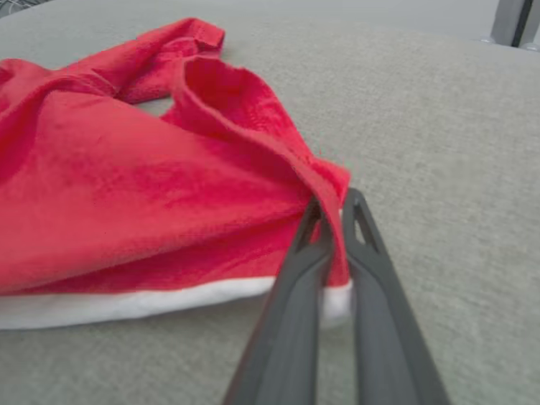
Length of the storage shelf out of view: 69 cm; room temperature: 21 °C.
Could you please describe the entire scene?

A crumpled red cloth with a white border lies on a flat, speckled grey surface. Two dark gripper fingers reach in from the bottom of the view and meet the cloth near its edge. Part of a dark upright object is visible in the upper right corner.

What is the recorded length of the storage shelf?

69 cm

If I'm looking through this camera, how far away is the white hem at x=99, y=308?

14.4 centimeters

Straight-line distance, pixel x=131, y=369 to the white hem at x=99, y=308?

2.6 centimeters

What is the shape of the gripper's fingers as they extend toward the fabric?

Long and tapered

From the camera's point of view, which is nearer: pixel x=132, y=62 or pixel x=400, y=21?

pixel x=132, y=62

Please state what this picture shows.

The picture shows a dark gripper at the edge of a red piece of fabric with a white border, which lies on a grey surface.

